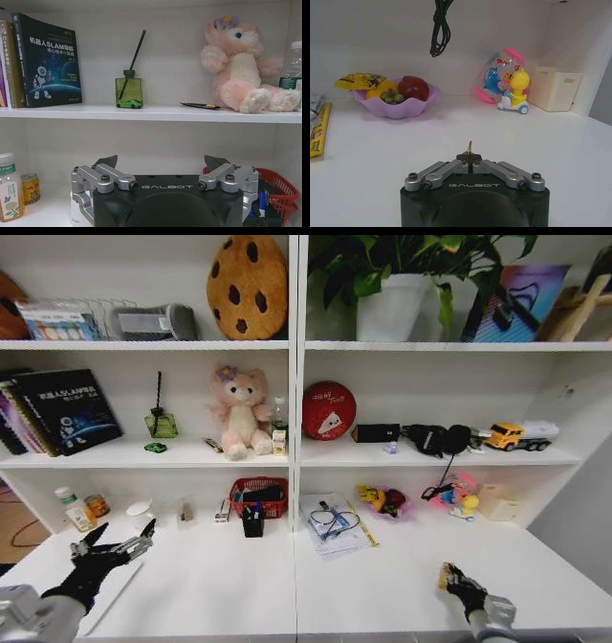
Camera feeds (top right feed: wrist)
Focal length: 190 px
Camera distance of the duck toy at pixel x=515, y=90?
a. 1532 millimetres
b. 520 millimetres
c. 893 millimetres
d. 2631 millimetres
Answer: b.
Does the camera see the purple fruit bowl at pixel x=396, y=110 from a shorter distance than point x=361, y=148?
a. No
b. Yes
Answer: a.
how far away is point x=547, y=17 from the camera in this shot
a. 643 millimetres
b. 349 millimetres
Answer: a.
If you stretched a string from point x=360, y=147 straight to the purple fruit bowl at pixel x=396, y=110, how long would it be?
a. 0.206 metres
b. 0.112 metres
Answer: b.
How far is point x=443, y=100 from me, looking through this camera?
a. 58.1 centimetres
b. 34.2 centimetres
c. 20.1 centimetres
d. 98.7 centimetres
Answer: a.
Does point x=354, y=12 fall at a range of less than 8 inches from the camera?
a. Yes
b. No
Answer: b.
